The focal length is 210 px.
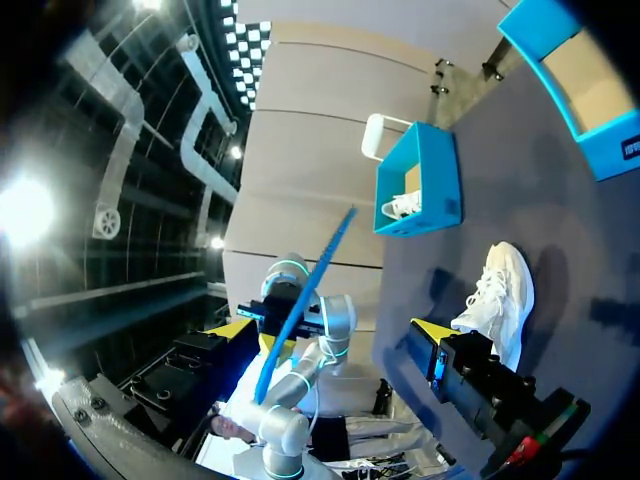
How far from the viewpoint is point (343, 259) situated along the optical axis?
1842 millimetres

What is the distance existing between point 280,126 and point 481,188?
1.915 metres

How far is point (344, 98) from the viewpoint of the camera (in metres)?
1.708

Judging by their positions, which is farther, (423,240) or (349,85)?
(349,85)

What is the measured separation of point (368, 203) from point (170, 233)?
17.068 ft

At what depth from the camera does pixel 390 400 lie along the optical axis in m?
1.992

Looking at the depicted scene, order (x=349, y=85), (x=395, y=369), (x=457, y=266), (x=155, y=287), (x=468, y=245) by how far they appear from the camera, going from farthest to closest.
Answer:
1. (x=155, y=287)
2. (x=349, y=85)
3. (x=395, y=369)
4. (x=457, y=266)
5. (x=468, y=245)

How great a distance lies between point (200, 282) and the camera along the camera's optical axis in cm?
573.8

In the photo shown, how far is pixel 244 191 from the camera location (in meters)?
1.869

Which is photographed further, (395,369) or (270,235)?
(270,235)

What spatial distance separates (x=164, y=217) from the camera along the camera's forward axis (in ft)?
13.141

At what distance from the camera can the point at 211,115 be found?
440.2cm

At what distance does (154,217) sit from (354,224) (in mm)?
4836

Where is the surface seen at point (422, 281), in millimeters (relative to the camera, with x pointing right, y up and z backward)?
(308, -124, -683)

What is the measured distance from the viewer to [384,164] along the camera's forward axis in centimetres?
82.5

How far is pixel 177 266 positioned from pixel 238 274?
467.4cm

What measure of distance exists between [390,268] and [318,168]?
1331mm

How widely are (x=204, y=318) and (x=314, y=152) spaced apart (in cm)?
676.8

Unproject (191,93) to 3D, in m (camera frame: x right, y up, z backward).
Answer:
(-3.593, 3.841, -3.304)

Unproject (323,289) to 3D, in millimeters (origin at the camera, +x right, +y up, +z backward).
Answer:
(-98, -396, -1890)

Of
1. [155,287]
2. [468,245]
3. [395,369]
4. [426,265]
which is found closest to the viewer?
[468,245]

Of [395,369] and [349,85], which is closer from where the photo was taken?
[395,369]

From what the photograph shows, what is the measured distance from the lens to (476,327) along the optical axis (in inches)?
9.68
